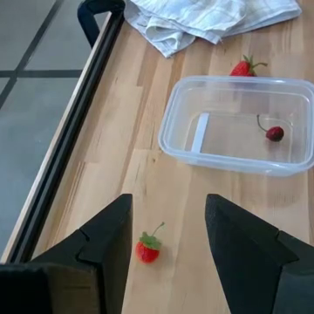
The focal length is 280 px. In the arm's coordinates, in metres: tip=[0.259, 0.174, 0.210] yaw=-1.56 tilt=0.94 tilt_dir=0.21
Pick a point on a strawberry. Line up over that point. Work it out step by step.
Strawberry: at (146, 248)
Spot straight below the gripper: (215, 288)
Offset right in the image ~ -0.069 m
Offset up in the image ~ 0.042 m
Image right, in the arm's axes = (cos(yaw), sin(yaw)) = (cos(-1.56), sin(-1.56)) = (0.011, -1.000)
Image up, in the arm's axes = (-sin(yaw), cos(yaw)) = (1.000, 0.011)
Move = offset right * image right + offset up * image up = -0.069 * (0.011, -1.000) + 0.042 * (1.000, 0.011) = (0.041, 0.069) m
Goal = tip + move = (0.259, 0.174) + (0.041, 0.069) = (0.300, 0.243) m
Length of the move = sqrt(0.041**2 + 0.069**2) = 0.080 m
Already lined up (within 0.02 m)? 0.080 >= 0.02, so no
